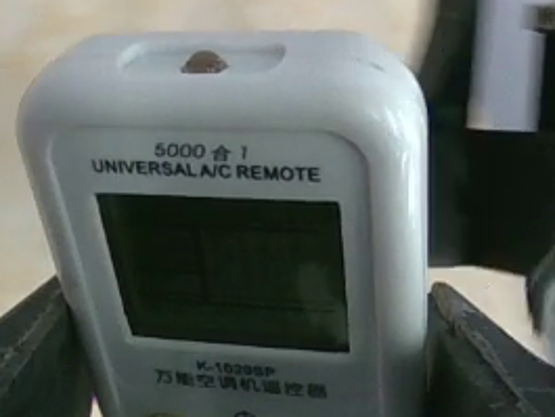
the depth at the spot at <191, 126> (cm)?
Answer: 10.0 centimeters
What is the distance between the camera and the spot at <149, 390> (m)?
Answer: 0.128 meters
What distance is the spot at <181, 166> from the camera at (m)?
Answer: 0.104 meters
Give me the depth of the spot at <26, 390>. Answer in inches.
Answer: 4.0 inches
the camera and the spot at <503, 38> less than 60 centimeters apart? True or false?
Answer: False
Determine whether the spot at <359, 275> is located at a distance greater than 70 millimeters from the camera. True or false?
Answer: True
